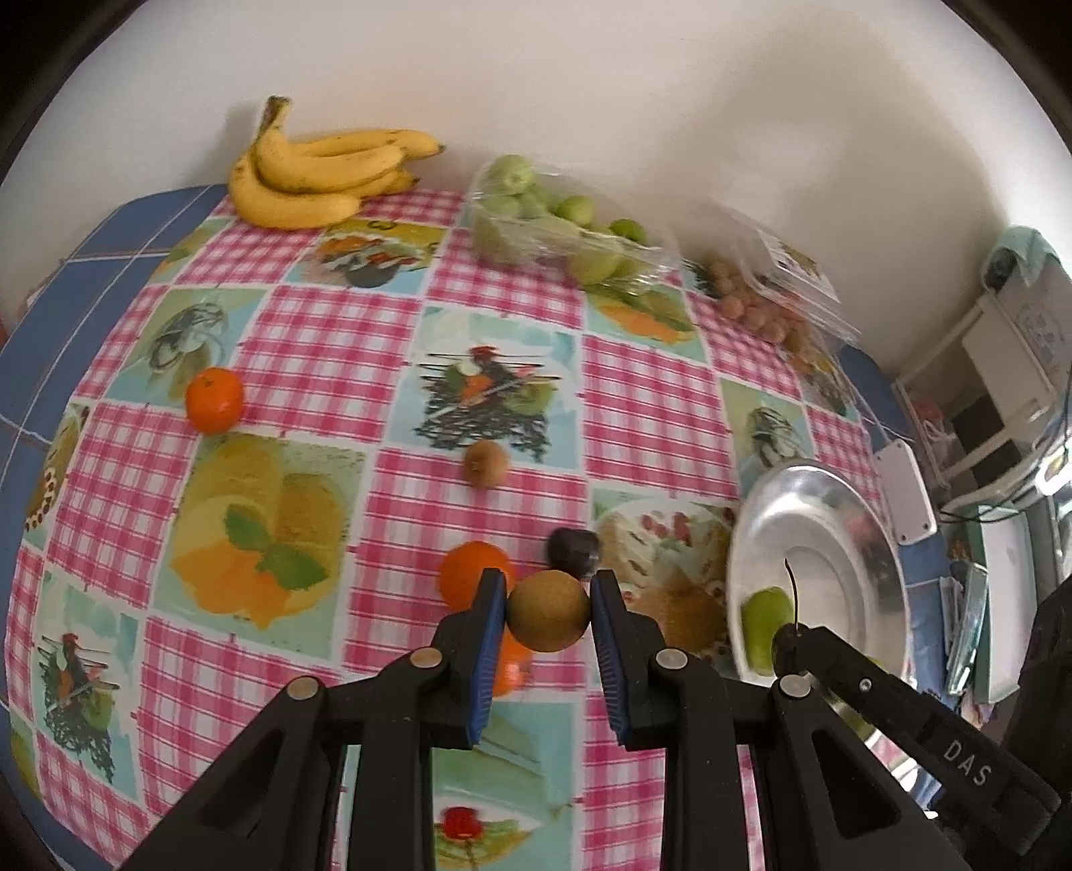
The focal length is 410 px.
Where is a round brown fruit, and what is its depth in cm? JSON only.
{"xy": [549, 609], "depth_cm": 10.8}
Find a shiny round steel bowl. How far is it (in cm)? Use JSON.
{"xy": [802, 512], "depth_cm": 28.1}
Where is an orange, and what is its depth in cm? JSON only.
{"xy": [214, 394], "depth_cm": 16.8}
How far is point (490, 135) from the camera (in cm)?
30.7
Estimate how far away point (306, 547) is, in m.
0.181
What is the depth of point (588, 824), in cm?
15.1
